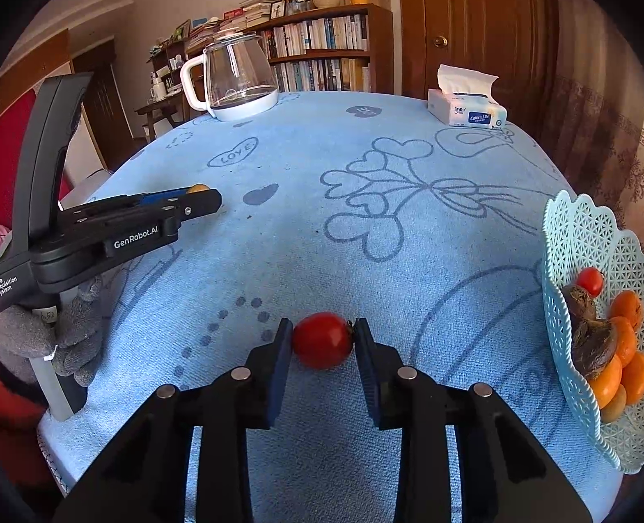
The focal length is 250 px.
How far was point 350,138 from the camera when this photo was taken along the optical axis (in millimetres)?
296

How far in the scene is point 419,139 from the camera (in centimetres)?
28.6

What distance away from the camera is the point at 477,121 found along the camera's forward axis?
31.6cm

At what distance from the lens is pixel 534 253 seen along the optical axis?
155 millimetres

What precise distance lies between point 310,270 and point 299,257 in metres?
0.014

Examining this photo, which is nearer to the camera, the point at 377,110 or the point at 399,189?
the point at 399,189

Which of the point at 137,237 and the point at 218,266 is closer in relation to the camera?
the point at 137,237

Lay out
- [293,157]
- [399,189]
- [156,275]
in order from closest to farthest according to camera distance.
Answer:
[156,275], [399,189], [293,157]

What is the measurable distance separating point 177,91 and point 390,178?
227.9 cm

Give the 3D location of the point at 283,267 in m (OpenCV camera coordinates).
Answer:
(-0.026, 0.004, 0.170)

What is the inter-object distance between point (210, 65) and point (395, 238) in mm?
507

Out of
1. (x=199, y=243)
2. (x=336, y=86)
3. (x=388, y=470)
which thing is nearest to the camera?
(x=388, y=470)

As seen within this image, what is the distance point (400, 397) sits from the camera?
7.0cm

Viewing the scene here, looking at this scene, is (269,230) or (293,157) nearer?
(269,230)

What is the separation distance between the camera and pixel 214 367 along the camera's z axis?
12.2cm

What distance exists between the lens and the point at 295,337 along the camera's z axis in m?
0.116

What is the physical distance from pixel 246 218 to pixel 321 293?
10.4 centimetres

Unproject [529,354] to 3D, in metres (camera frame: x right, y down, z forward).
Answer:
(0.125, 0.056, 0.106)

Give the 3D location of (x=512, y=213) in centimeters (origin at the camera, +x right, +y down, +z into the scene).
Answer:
(18.0, -4.6, 18.6)

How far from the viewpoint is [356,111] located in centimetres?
37.8

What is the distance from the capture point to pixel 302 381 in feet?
0.384

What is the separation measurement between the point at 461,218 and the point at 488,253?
41 mm

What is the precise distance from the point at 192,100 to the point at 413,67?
3.707ft
